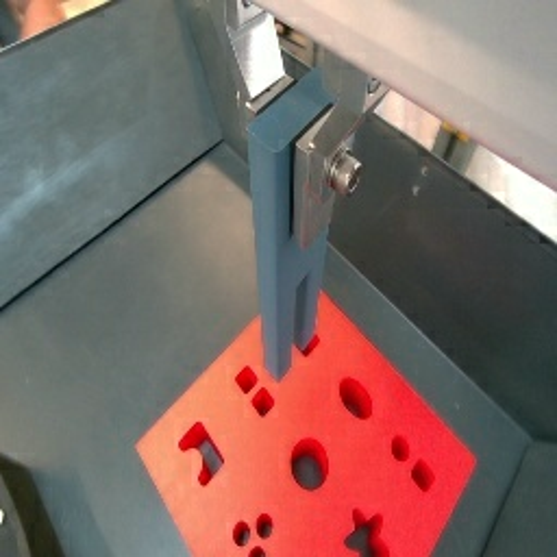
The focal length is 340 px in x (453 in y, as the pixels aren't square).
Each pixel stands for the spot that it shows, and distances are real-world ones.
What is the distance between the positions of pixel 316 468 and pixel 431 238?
0.229 metres

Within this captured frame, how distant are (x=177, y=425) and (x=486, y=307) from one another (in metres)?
0.334

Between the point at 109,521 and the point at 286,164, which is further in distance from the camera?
the point at 109,521

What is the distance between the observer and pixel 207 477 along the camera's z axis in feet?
1.093

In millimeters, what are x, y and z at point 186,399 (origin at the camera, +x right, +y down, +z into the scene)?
(-87, 92, 341)

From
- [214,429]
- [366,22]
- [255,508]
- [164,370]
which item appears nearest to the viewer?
[366,22]

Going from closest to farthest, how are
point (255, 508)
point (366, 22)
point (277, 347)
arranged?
point (366, 22), point (277, 347), point (255, 508)

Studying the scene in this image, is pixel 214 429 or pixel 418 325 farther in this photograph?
pixel 418 325

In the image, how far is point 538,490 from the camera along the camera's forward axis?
32.0 centimetres

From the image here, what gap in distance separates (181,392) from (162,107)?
31.7cm

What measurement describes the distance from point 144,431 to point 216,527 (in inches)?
5.12

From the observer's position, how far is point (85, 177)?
0.462 m

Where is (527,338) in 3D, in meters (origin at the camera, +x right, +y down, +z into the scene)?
(0.256, 0.045, 0.337)

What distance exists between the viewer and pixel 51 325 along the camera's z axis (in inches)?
17.02

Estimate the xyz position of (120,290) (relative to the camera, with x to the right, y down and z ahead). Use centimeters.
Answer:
(-20.4, 1.2, 45.6)

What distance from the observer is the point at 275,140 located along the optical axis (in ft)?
0.371

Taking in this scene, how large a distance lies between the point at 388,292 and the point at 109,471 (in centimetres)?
36.8

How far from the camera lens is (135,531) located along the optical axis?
333 millimetres

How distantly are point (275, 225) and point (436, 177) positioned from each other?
0.965 feet

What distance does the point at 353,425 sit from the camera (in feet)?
1.087

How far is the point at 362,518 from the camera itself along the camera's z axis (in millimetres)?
300

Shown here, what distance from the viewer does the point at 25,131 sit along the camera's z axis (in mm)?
402

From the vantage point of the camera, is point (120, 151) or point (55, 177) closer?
point (55, 177)
